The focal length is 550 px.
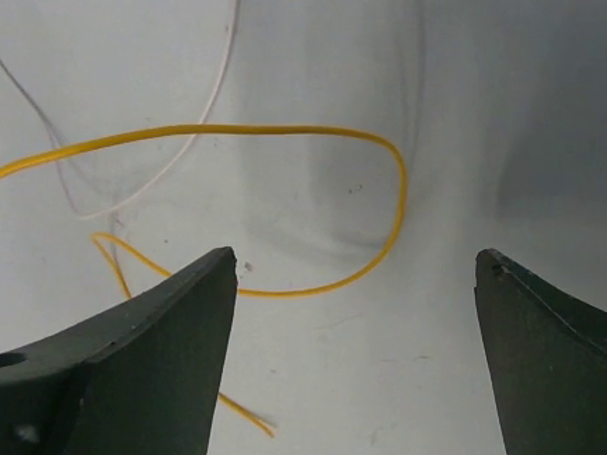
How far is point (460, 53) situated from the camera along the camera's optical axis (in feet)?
0.46

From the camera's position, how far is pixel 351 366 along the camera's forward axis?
0.20 meters

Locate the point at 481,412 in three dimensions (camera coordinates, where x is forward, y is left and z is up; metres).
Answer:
(0.178, -0.058, -0.061)

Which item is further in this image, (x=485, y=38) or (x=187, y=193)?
(x=187, y=193)

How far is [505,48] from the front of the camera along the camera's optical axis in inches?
5.26

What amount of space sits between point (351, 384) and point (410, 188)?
0.08 m

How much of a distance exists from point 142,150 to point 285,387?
0.11 metres

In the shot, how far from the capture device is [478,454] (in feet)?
0.61

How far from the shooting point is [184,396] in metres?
0.11

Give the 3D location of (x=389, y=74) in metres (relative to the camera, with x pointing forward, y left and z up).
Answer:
(0.153, -0.024, 0.044)

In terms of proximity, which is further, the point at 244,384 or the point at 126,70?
the point at 244,384

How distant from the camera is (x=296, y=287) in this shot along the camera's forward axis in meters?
0.20

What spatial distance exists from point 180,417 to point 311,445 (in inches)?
5.28

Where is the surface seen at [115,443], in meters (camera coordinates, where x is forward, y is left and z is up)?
(0.083, 0.027, -0.031)

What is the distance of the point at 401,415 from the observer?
198mm

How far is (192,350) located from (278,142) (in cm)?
8.7

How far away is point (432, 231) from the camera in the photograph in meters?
0.16

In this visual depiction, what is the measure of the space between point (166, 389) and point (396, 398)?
0.11m

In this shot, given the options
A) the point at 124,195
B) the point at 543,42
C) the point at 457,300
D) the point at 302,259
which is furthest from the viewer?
the point at 124,195

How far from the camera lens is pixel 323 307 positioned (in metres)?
0.20

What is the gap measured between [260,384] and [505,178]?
139 mm

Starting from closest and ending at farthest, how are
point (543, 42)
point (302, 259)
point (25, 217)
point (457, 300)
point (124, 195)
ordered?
point (543, 42) → point (457, 300) → point (302, 259) → point (124, 195) → point (25, 217)

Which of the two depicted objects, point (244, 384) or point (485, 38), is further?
point (244, 384)
